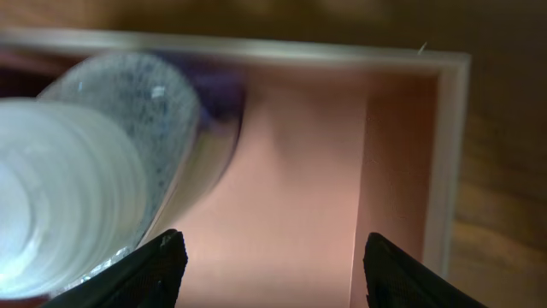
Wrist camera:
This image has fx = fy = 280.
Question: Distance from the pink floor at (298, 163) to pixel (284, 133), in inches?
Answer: about 0.8 inches

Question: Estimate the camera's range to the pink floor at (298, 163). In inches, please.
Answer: about 7.0 inches

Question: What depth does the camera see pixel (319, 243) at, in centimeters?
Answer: about 18.2 centimeters

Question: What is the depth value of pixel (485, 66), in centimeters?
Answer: about 17.2 centimeters

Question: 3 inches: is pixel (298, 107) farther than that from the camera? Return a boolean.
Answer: true

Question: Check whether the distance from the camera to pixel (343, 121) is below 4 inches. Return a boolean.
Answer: false

